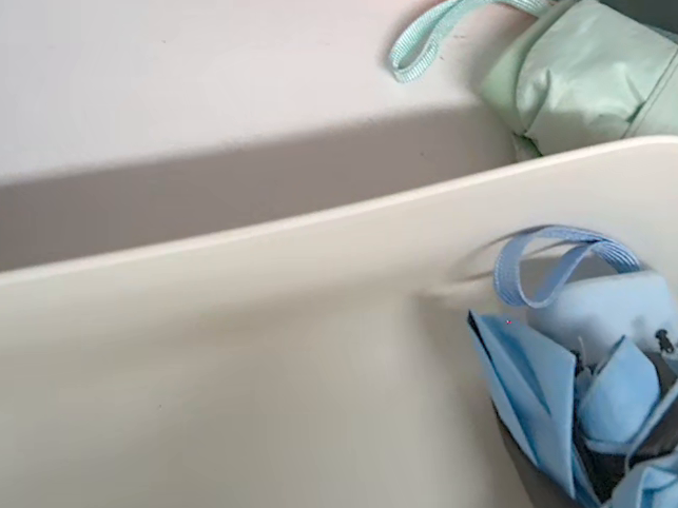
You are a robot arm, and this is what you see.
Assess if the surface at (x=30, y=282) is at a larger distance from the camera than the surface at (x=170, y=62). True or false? False.
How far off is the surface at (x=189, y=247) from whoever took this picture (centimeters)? Around 15.4 centimeters.
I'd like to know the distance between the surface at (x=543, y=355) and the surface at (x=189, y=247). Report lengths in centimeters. Around 9.0 centimeters.
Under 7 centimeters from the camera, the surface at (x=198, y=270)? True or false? False.
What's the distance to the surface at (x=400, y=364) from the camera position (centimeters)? Around 22.4 centimeters.
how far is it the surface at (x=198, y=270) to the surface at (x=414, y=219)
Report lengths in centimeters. Around 4.8 centimeters.
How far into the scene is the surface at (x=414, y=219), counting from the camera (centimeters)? Around 16.9 centimeters.
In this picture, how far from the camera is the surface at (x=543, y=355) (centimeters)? Around 18.1 centimeters.
